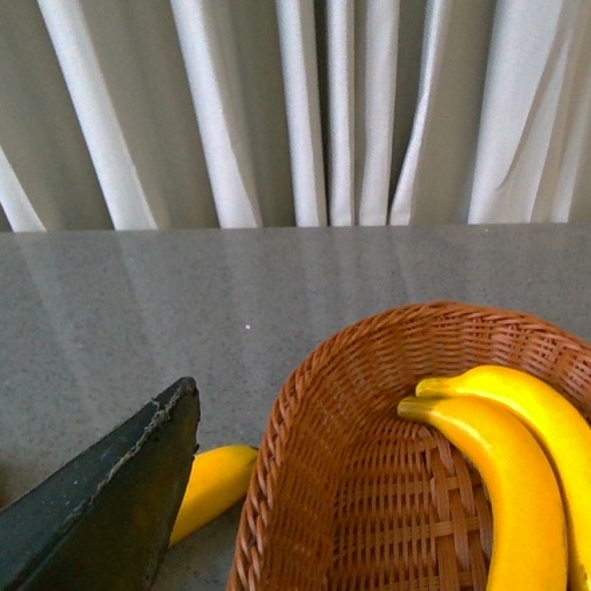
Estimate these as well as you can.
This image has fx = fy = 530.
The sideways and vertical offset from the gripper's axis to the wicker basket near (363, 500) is 17 mm to the left and 222 mm down.
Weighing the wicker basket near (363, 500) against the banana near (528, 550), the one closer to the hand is the banana.
